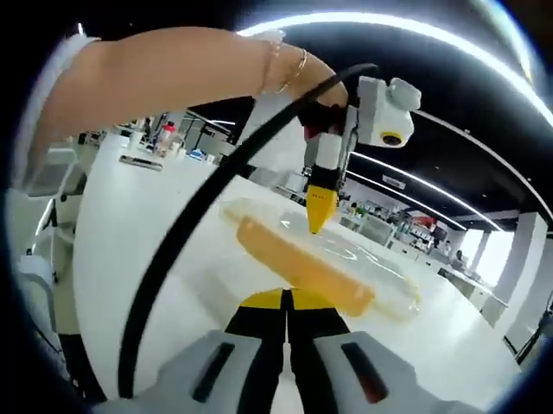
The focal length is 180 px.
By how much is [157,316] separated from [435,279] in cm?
93.5

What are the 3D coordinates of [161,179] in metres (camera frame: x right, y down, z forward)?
(-0.296, -0.073, 0.356)

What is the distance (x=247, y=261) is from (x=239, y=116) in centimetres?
404.9

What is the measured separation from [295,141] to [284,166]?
53.0 cm

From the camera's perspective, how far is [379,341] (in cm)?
13.6

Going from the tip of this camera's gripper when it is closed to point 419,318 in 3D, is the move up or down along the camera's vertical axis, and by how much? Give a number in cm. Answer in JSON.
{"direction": "down", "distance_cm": 12.6}

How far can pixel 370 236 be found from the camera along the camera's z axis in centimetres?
210.9

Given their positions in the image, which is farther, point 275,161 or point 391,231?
point 275,161

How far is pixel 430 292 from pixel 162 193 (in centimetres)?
70.6

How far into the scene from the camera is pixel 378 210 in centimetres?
444.6

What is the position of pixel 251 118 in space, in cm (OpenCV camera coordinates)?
(-70.3, -187.8, 333.1)

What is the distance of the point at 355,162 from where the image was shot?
454.4cm

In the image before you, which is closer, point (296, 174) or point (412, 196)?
point (296, 174)

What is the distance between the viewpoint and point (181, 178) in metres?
0.462

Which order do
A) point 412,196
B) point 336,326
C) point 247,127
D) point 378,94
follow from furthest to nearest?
point 412,196 > point 247,127 > point 378,94 > point 336,326

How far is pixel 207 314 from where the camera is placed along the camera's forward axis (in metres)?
0.108

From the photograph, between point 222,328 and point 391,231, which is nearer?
point 222,328

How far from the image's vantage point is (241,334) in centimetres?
6.1

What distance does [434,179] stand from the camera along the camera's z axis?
10.922 feet

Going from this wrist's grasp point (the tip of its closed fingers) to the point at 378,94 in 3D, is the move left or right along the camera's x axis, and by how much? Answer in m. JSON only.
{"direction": "right", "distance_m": 0.072}

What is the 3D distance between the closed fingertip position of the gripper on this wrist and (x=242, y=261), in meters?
0.099

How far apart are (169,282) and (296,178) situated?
2805mm

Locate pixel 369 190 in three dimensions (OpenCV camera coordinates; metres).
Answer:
(2.278, -0.553, 4.564)

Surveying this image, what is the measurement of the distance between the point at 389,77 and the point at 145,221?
2797 mm

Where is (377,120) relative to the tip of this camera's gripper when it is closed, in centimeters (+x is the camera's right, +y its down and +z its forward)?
(7.5, -14.0, 1.2)

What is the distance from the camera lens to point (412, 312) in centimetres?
21.7

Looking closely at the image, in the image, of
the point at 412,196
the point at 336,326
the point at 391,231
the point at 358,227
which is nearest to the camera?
the point at 336,326
